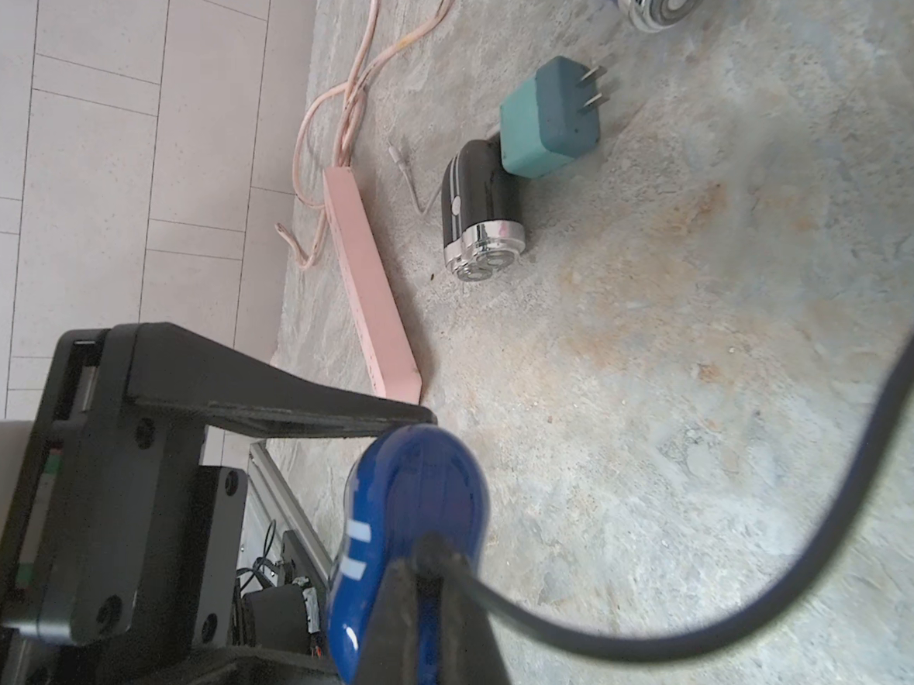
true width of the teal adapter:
0.050 meters.
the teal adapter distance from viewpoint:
0.251 meters.
